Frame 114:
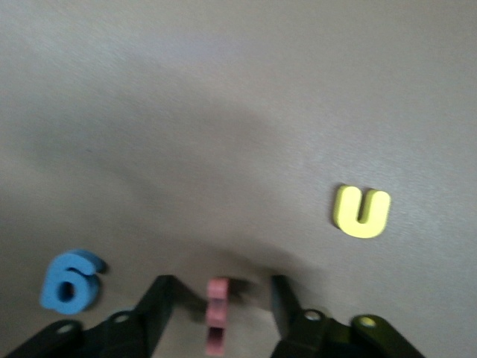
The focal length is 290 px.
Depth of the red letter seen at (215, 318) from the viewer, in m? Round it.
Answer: Close to 0.13 metres.
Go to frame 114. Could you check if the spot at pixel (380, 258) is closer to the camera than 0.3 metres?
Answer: yes
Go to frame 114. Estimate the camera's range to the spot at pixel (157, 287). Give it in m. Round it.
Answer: Looks like 0.14 metres.
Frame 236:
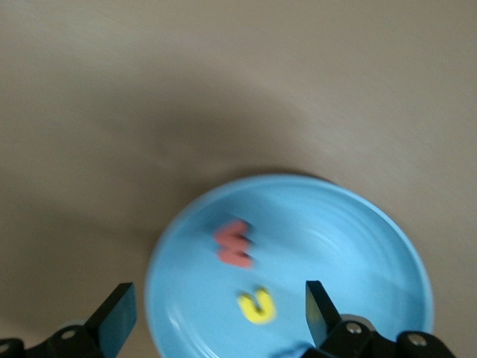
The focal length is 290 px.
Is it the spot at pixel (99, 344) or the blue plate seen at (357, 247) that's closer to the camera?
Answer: The spot at pixel (99, 344) is in front.
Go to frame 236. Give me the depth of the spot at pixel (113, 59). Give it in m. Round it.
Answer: The spot at pixel (113, 59) sits about 0.21 metres away.
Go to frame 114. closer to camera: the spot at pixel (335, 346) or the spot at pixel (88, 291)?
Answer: It looks like the spot at pixel (335, 346) is nearer.
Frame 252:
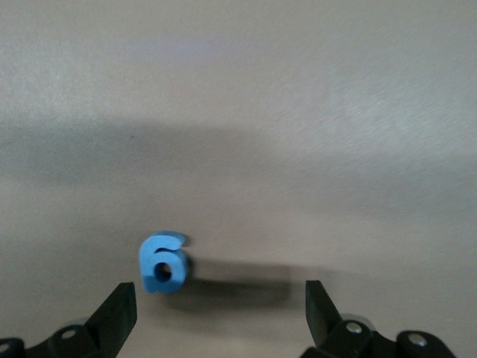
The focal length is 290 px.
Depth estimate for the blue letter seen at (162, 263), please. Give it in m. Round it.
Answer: I'd say 0.16 metres.
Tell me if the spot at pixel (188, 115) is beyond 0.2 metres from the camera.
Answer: no
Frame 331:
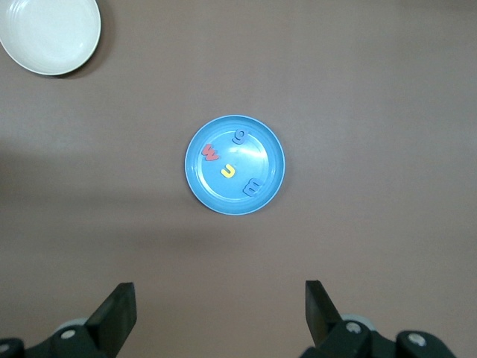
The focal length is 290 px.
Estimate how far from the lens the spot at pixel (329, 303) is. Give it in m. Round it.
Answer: The camera is 0.12 metres from the spot at pixel (329, 303).
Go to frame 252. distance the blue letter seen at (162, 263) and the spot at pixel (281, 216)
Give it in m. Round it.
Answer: Best guess: 0.07 metres.
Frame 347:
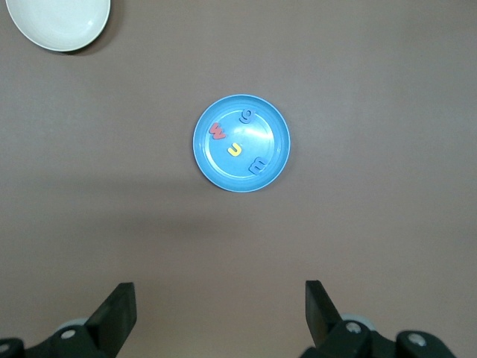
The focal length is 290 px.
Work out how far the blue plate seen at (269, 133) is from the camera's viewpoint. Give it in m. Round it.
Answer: About 0.60 metres.
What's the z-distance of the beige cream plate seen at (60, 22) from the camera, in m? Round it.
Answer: Looks like 0.57 metres.
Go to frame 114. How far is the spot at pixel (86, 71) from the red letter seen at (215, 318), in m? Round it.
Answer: Best guess: 0.14 metres.
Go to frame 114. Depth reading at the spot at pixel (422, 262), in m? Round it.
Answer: That's 0.15 metres.
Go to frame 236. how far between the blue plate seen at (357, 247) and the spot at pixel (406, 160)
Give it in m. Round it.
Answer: About 0.07 metres apart.
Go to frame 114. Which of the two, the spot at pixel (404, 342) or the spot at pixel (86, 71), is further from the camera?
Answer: It's the spot at pixel (86, 71).
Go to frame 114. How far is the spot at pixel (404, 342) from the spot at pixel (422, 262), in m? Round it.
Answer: Roughly 0.07 metres.
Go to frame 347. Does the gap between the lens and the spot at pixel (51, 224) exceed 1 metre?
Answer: no
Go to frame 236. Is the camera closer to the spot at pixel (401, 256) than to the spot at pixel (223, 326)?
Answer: yes
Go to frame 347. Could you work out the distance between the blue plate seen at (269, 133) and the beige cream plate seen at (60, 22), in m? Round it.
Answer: roughly 0.48 metres
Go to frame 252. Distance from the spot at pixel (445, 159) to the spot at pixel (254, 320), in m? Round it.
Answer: 0.14 metres
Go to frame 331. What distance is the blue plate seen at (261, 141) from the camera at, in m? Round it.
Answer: The depth is 0.58 metres.
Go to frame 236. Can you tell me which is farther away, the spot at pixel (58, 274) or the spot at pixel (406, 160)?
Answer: The spot at pixel (58, 274) lies farther out.
